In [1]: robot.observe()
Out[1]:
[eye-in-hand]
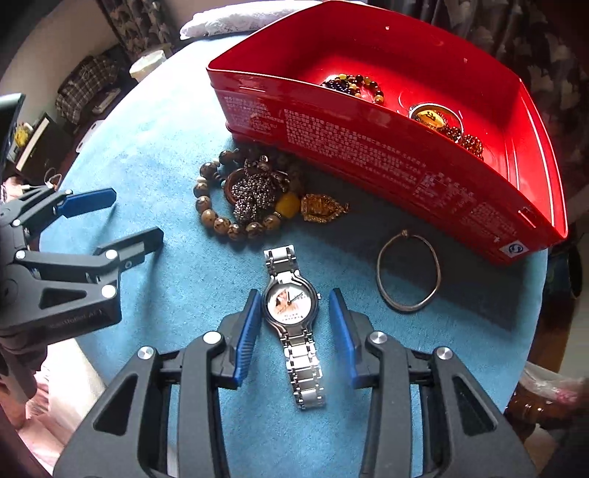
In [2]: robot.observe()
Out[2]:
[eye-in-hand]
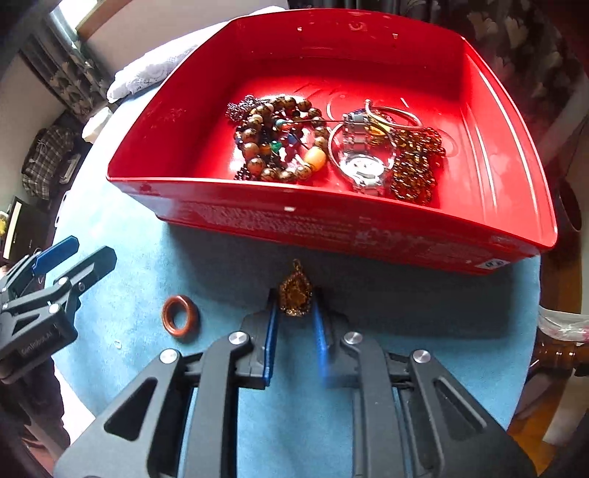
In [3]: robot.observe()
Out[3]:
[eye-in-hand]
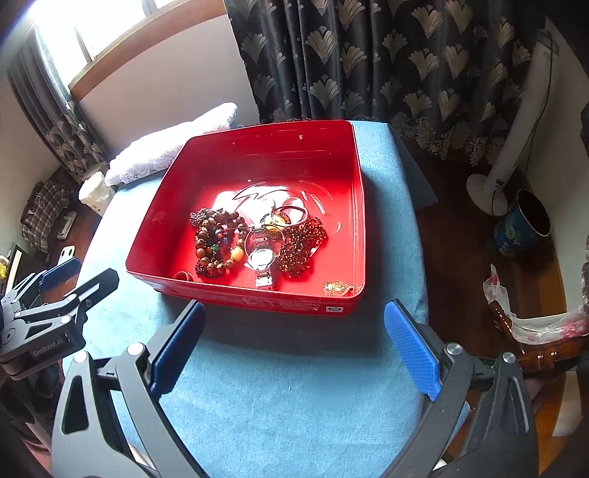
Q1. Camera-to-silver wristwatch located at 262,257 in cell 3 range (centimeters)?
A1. 23.6

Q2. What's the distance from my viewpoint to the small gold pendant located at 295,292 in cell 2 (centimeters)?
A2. 12.4

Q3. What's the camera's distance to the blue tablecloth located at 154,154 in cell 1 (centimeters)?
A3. 16.5

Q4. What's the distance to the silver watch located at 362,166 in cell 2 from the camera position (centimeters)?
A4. 13.4

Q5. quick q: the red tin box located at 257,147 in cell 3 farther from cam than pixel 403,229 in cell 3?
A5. yes

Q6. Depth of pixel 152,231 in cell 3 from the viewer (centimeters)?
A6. 24.0

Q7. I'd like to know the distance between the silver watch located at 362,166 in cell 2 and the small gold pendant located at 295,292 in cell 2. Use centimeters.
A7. 8.9

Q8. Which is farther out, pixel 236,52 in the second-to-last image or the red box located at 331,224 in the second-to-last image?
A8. pixel 236,52 in the second-to-last image

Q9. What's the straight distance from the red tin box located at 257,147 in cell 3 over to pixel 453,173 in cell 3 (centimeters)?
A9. 105.4

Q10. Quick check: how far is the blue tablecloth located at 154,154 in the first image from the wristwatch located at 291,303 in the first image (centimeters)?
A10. 17.6

